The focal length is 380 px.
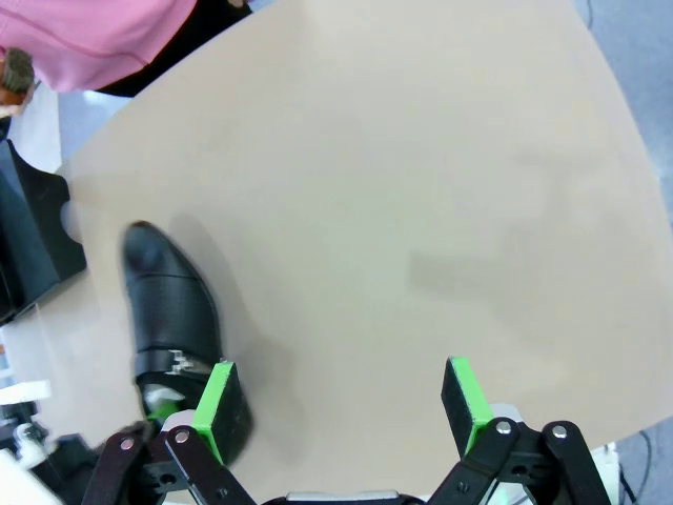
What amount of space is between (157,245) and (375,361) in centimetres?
25.6

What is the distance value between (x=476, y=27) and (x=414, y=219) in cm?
20.8

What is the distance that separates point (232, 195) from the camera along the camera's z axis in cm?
41.1

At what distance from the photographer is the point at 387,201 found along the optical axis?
1.179 feet

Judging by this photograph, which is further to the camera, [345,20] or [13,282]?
[13,282]

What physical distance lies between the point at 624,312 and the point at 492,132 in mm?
218

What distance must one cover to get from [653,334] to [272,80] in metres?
0.48

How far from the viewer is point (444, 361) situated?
354 millimetres

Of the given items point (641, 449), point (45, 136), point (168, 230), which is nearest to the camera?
point (168, 230)

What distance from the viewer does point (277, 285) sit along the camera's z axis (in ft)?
1.32

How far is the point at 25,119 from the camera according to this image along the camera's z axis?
197.6 cm

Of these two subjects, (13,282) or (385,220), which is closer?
(385,220)

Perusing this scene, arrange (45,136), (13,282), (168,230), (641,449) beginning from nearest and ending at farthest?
(168,230) < (13,282) < (641,449) < (45,136)

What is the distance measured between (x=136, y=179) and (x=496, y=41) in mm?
464

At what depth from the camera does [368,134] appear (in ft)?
1.18

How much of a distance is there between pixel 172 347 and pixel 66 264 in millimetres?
290

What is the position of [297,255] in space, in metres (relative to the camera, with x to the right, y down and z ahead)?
(-0.041, -0.006, 0.392)

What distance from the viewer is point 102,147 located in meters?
0.48

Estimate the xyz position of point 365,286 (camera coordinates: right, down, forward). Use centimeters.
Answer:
(2.8, 2.6, 37.3)

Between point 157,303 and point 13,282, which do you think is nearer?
point 157,303

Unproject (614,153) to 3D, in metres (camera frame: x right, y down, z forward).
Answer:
(0.264, -0.102, 0.285)

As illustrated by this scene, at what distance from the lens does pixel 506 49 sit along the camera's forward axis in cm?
30.8

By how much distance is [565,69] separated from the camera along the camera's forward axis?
0.29m
